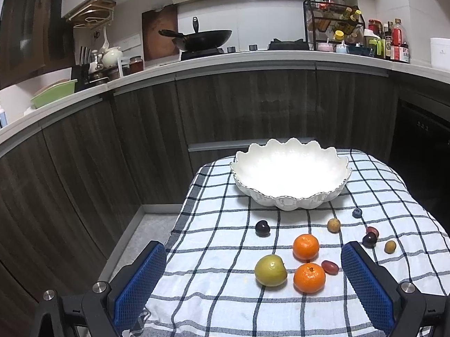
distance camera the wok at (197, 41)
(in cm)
Approx. 86.2 centimeters.
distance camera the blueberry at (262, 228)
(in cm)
Approx. 38.3 centimeters.
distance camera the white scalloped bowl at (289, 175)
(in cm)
Approx. 55.7 centimeters.
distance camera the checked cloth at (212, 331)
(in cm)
Approx. 22.8 centimeters.
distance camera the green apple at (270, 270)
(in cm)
Approx. 27.4 centimeters.
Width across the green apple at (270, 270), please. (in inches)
Approx. 1.7 inches.
